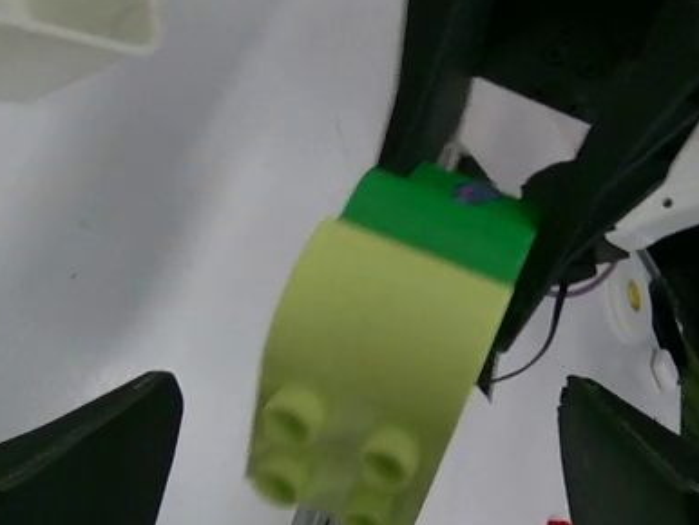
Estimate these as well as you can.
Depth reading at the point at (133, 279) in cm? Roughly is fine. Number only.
38

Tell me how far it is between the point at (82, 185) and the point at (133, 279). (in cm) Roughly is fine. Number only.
5

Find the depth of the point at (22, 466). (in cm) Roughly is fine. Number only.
10

